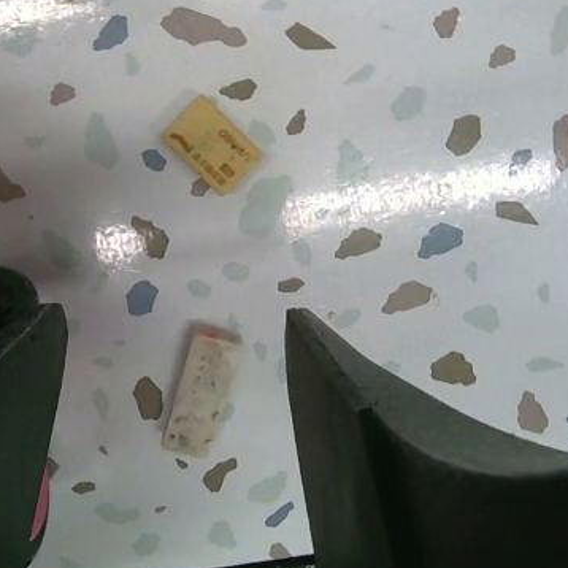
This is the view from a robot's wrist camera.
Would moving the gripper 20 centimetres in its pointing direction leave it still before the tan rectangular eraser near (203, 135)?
no
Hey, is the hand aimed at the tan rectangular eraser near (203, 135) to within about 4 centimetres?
yes
